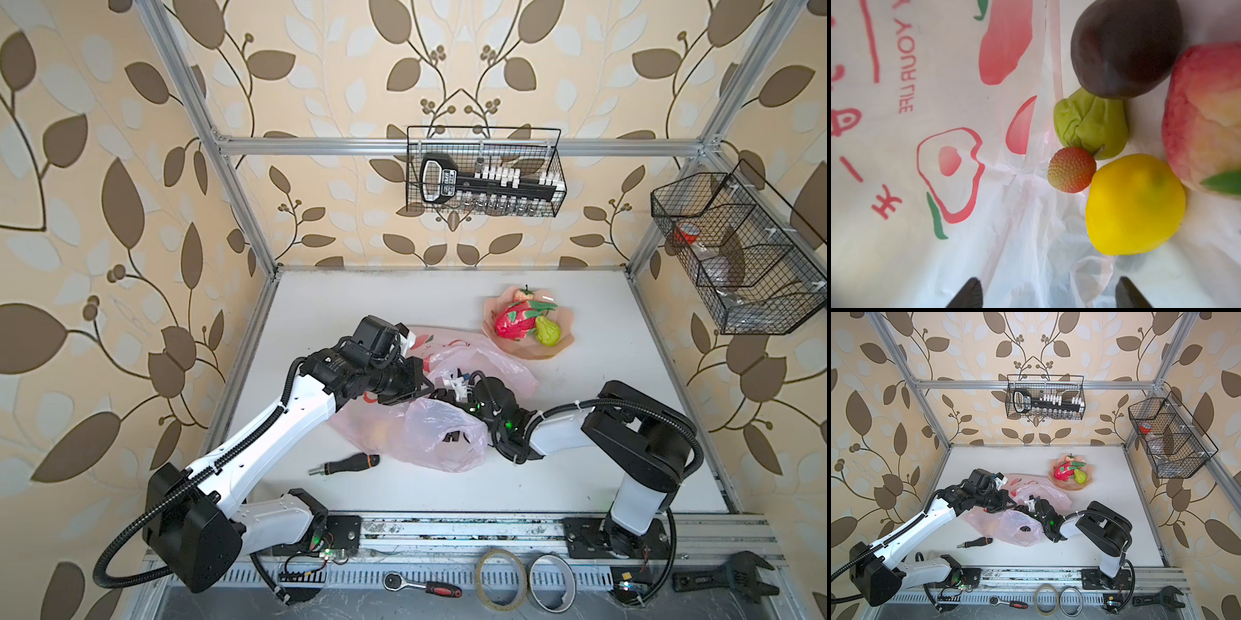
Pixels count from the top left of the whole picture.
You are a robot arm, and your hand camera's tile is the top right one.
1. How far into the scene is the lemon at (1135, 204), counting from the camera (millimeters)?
130 millimeters
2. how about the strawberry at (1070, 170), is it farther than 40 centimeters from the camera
No
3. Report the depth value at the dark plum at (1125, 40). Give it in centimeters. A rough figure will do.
12 centimeters
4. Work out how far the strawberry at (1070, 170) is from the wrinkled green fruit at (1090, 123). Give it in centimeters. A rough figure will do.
4 centimeters
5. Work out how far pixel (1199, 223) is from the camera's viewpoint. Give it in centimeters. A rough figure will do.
13 centimeters
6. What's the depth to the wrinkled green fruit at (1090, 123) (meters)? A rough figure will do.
0.18 meters
